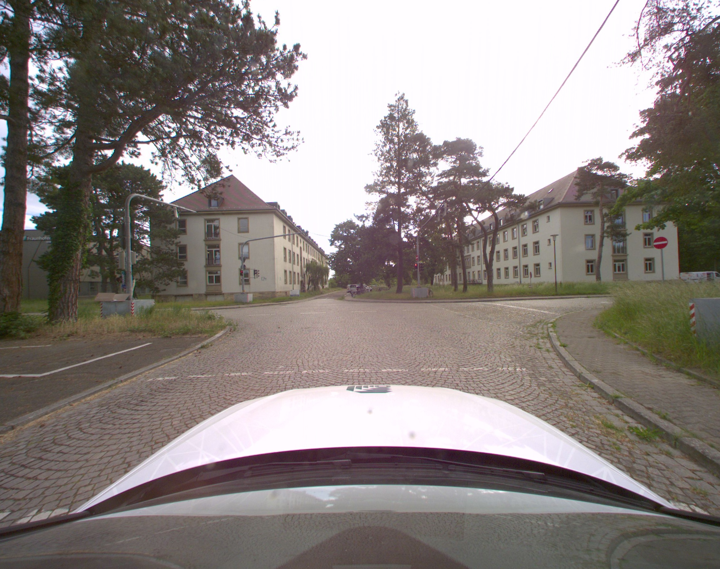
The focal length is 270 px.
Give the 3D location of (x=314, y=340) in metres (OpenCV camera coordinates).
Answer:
(-1.41, 1.59, 7.57)

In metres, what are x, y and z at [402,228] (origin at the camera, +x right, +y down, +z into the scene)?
(4.47, -6.32, 31.87)

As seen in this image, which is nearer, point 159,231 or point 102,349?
point 102,349

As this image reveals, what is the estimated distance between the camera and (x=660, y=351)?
4.81 m

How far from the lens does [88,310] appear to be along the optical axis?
12929 millimetres

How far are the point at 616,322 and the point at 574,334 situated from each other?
1.22 meters

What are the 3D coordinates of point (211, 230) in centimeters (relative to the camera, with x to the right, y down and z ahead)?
(-2080, -697, 3648)

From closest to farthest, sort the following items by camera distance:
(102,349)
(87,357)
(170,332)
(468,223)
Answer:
(87,357), (102,349), (170,332), (468,223)

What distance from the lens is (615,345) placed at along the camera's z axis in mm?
5946

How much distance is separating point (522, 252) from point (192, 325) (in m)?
50.9

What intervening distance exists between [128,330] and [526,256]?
168ft

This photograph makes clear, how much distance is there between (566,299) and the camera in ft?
67.4

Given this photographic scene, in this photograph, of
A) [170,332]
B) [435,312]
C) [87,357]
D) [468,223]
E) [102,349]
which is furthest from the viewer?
[468,223]

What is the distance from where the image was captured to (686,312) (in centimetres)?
462

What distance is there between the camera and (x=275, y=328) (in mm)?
10041

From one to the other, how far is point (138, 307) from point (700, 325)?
57.5 ft

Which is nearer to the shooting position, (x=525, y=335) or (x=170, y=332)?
(x=525, y=335)

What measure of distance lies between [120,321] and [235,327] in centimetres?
491

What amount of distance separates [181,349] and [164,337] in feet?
6.36

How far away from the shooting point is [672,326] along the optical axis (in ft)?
15.1

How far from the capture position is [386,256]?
102 feet

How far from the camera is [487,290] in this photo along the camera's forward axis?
2506 cm

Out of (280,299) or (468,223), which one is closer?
(468,223)
